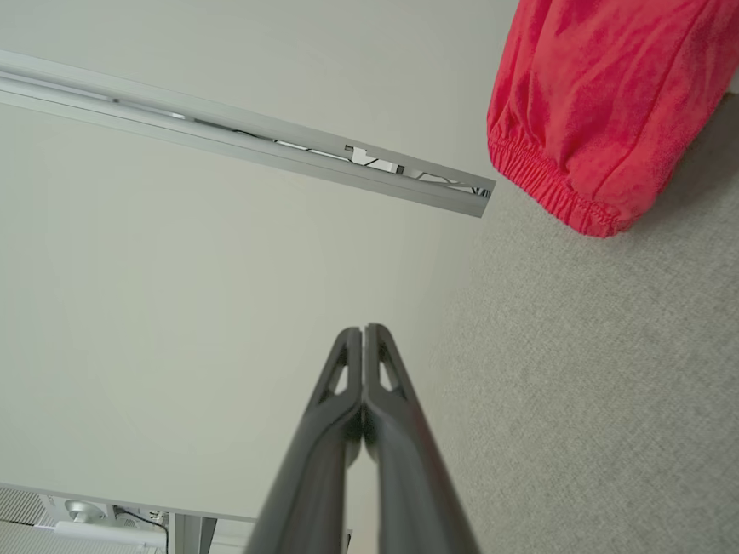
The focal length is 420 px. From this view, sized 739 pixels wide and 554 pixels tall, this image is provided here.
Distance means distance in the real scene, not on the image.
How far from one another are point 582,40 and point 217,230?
2.207 feet

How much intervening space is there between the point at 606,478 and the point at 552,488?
0.123ft

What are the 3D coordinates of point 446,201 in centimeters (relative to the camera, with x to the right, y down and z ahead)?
(13.2, -13.0, 73.3)

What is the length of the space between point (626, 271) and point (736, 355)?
0.214 feet

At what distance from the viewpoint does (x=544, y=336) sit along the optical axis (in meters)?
0.252

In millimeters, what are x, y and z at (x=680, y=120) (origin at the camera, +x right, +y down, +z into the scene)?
(107, -54, 146)

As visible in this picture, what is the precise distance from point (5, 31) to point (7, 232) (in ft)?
1.081

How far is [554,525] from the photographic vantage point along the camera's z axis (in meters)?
0.205

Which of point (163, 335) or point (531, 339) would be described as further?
point (163, 335)

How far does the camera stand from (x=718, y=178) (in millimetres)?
168

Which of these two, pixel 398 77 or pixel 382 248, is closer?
pixel 398 77

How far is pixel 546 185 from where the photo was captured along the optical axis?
21.5 cm

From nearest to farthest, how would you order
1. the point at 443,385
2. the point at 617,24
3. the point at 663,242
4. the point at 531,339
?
the point at 617,24 → the point at 663,242 → the point at 531,339 → the point at 443,385

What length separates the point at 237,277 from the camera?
2.563ft

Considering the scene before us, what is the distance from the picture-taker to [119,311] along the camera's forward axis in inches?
31.69

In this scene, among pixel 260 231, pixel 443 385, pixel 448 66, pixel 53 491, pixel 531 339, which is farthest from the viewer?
pixel 53 491

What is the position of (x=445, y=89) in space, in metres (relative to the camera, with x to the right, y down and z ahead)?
(0.115, -0.284, 0.654)

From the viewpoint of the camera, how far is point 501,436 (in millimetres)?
269

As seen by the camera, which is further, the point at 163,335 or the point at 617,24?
the point at 163,335

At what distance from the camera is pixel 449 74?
644mm

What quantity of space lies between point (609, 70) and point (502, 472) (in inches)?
8.84

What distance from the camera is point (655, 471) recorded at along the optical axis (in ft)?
0.532

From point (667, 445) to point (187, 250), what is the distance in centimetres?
75.2
